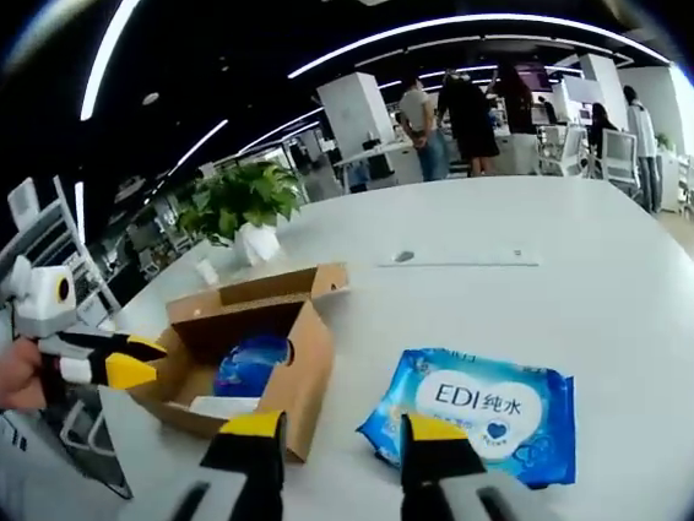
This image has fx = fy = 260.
The open brown cardboard shoe box at pixel (260,346) lies at roughly two hundred eighty-five millimetres from the camera.
The distance of the open brown cardboard shoe box at pixel (260,346) from the potted plant at pixel (239,205) is about four hundred fifty-nine millimetres.
The potted plant at pixel (239,205) sits six hundred twenty-seven millimetres from the camera.
Of the two, pixel (168,221) and pixel (383,292), the farther is pixel (168,221).
From the lens, pixel (543,408) is about one hundred thirty-five millimetres away.
The distance from the camera to pixel (319,136) is five thousand seven hundred fifty-five millimetres.
